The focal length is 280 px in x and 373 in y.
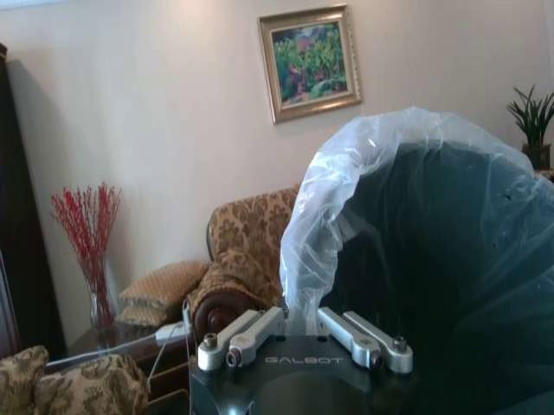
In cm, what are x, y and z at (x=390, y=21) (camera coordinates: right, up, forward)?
(102.8, 130.0, 259.7)

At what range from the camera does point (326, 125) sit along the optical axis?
2491 mm

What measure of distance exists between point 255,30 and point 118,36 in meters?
1.07

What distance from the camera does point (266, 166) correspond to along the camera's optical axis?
7.802ft

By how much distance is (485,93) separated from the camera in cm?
278.2

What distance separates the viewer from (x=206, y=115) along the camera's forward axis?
7.504 feet

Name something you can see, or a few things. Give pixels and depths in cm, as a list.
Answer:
- framed painting (310,60): 243.8 cm

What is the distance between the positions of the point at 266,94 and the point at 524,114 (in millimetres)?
2456

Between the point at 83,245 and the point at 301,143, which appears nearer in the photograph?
the point at 83,245

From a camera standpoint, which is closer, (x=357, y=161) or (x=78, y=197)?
(x=357, y=161)

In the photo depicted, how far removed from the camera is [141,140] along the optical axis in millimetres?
2193

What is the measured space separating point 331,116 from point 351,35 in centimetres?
56.9

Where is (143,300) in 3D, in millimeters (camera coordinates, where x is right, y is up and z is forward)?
(-833, -421, 1721)

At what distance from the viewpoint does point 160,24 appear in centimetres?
222.1

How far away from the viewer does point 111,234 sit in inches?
84.30

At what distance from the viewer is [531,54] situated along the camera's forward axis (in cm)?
288.0

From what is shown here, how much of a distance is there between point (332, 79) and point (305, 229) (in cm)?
247.1
